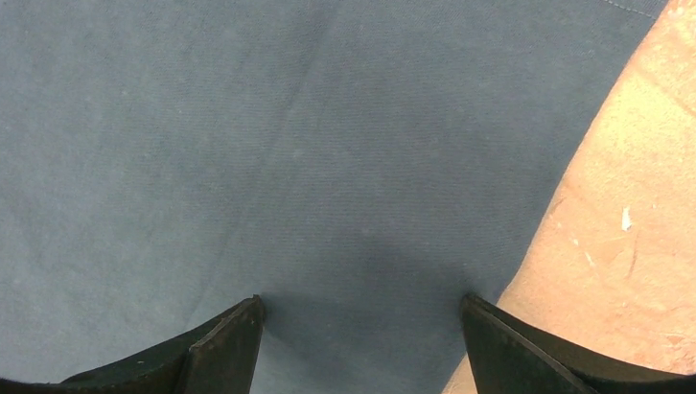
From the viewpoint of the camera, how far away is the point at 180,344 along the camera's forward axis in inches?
3.72

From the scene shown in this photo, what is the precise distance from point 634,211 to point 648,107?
0.121 ft

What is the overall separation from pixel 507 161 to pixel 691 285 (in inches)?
3.35

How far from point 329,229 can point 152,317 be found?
0.234ft

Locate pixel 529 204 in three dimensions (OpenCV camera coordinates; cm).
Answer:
(6.3, 0.3, 14.2)

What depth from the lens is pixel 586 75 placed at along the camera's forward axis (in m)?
0.14

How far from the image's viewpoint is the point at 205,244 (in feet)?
0.48

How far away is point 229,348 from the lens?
0.357ft

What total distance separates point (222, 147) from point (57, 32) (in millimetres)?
68

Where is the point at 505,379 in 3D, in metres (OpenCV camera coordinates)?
(0.039, 0.044, 0.099)

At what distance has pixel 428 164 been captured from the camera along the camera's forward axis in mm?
142

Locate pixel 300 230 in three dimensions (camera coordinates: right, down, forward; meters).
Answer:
(-0.016, 0.012, 0.146)

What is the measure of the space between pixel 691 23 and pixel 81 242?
0.23 m

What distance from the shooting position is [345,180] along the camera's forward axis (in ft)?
0.47

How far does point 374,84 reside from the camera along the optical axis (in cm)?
14.0

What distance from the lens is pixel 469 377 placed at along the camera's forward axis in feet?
0.49

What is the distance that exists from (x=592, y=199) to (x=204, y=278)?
5.51 inches

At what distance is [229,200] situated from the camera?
0.478ft
